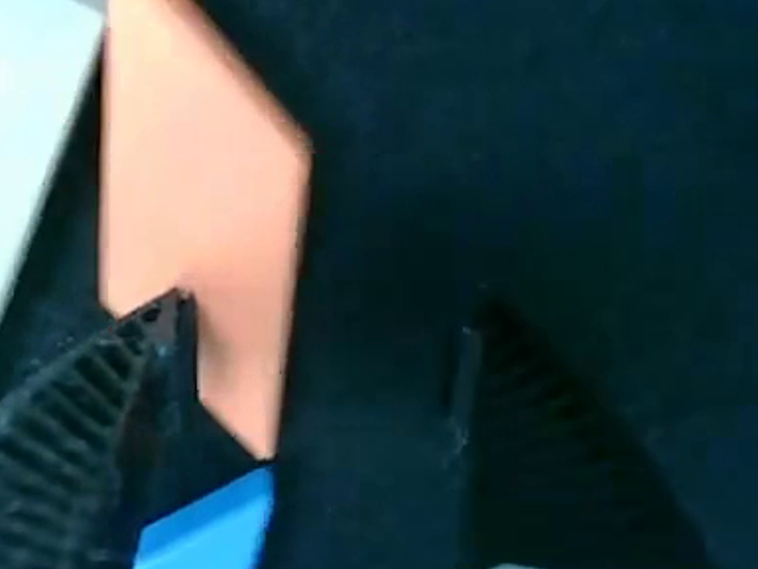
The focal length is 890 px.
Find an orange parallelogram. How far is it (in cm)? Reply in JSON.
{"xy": [197, 189], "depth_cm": 12.3}
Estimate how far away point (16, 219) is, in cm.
12.5
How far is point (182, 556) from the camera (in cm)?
14.4
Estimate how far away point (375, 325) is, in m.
0.13
